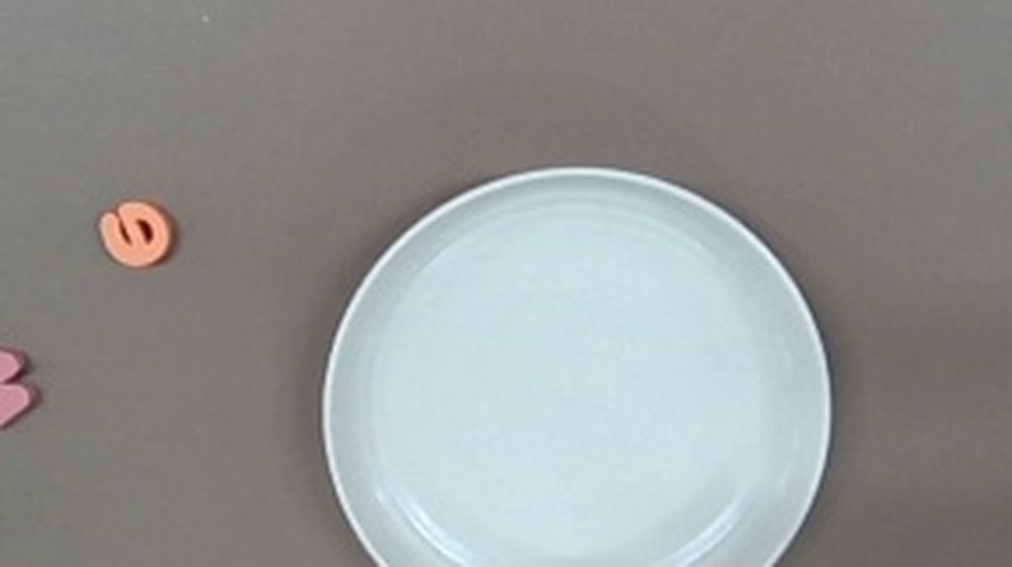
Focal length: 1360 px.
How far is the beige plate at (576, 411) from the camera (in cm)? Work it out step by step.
Physical span ≈ 19.9 cm
Opposite edges: (323, 413), (831, 413)
Span in the image = 831 − 323 = 508 px
Distance = focal length × physical span / span in the image = 1360 × 19.9 / 508 = 53.3 cm
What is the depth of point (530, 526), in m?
0.561
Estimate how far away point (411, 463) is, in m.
0.554
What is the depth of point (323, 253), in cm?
54.3
